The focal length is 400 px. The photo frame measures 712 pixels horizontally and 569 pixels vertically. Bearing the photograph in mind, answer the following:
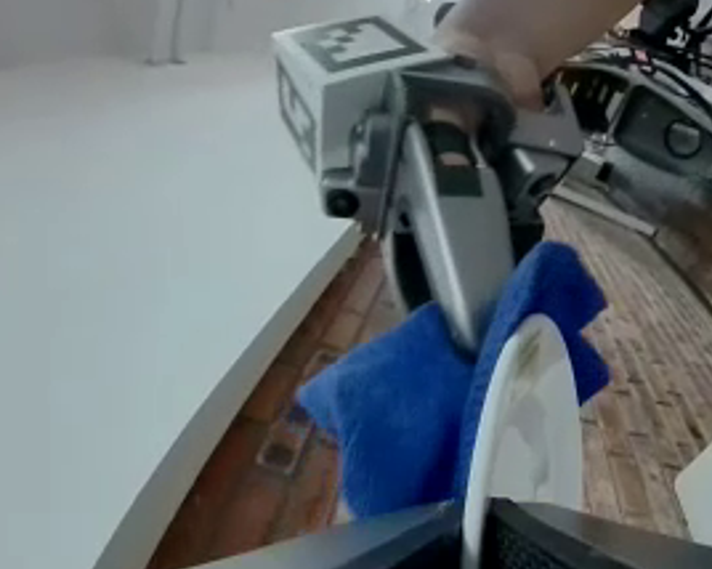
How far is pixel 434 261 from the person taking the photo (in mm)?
144

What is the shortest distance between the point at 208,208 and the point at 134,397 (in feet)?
1.32

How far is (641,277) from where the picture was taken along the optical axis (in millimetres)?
1314

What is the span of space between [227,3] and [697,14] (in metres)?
3.26

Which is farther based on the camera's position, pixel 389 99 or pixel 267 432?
pixel 267 432

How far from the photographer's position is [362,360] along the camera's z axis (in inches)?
5.22

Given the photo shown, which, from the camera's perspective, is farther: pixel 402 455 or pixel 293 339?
pixel 293 339

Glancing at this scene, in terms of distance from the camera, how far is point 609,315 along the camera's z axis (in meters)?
0.98

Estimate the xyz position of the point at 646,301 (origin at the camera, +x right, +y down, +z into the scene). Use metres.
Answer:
(0.979, 0.052, 1.127)

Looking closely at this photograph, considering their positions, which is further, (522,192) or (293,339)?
(293,339)

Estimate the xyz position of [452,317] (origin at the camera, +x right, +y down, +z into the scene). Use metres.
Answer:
(0.032, 0.011, 0.133)

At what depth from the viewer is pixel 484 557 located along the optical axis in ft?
0.29

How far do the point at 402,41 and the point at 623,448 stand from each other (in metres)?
0.71

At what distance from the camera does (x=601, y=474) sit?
20.17 inches

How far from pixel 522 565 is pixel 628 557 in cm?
2.6

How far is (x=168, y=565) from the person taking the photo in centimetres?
35.4

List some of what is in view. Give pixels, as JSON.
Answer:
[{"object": "plate", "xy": [522, 405]}]

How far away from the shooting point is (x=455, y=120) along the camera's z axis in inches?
6.56
